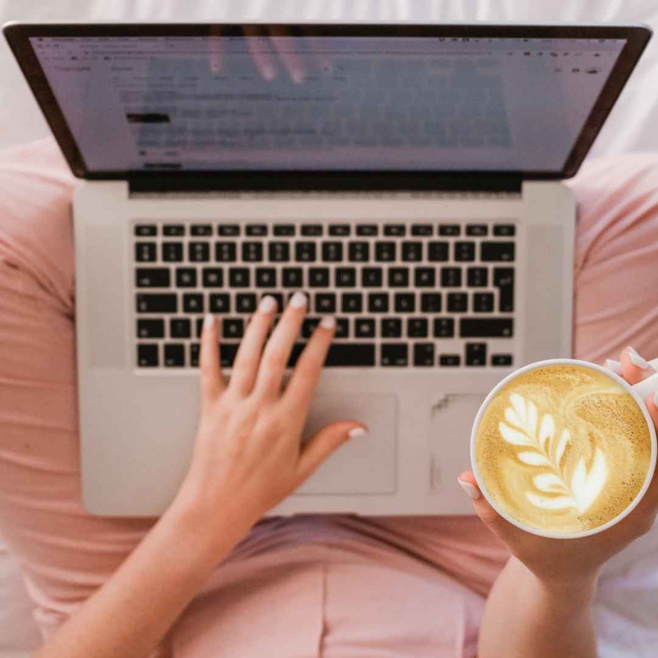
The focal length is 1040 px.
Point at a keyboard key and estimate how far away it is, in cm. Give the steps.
Position in the image: (486, 328)
Endpoints: (459, 328), (513, 328)
Size in pixels = 513 - 459 = 54 px
True size: about 3.8 cm
Depth = focal length * true size / size in pixels = 1040 * 3.8 / 54 = 73.2 cm
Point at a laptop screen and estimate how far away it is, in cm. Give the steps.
Position in the image: (328, 99)
Endpoints: (38, 94), (613, 99)
Size in pixels = sqrt((613 - 38)^2 + (99 - 94)^2) = 575 px
True size: about 37.7 cm
Depth = focal length * true size / size in pixels = 1040 * 37.7 / 575 = 68.2 cm
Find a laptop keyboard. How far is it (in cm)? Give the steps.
Position in the image: (336, 278)
Endpoints: (136, 284), (512, 294)
Size in pixels = sqrt((512 - 136)^2 + (294 - 284)^2) = 376 px
True size: about 26.5 cm
Depth = focal length * true size / size in pixels = 1040 * 26.5 / 376 = 73.3 cm
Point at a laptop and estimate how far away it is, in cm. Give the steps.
Position in the image: (321, 221)
Endpoints: (77, 281), (579, 166)
Size in pixels = sqrt((579 - 77)^2 + (281 - 166)^2) = 515 px
True size: about 36.2 cm
Depth = focal length * true size / size in pixels = 1040 * 36.2 / 515 = 73.1 cm
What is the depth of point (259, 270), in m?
0.731
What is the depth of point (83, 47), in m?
0.645
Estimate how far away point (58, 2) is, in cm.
82.0
